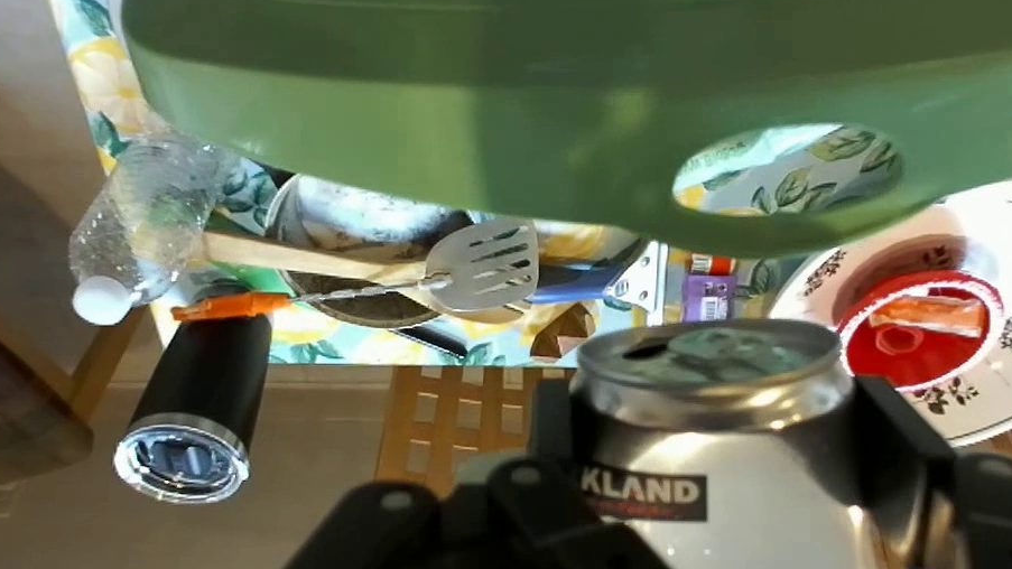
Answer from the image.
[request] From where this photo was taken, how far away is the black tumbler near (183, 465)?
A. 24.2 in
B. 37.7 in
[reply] A
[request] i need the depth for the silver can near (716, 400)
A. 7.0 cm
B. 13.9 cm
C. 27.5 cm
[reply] B
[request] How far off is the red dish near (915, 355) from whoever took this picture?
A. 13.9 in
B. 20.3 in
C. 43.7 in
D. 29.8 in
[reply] D
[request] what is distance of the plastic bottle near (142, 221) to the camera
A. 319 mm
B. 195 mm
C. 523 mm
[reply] C
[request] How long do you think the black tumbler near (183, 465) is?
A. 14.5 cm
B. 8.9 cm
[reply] A
